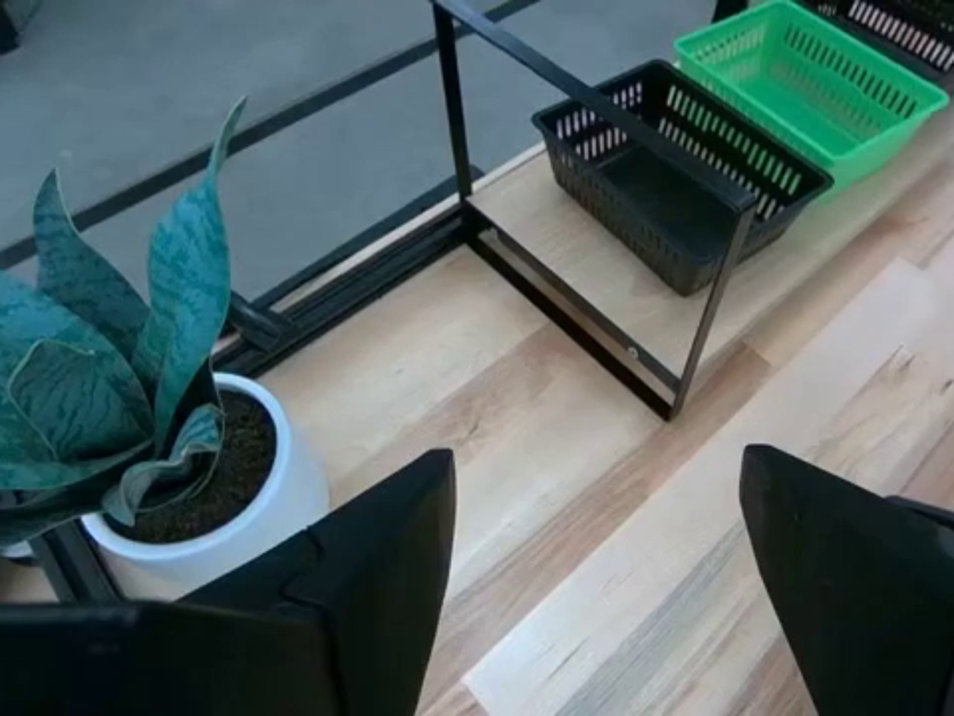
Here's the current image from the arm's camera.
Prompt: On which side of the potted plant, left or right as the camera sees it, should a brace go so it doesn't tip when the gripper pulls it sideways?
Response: right

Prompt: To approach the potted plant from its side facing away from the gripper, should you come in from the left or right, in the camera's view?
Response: left

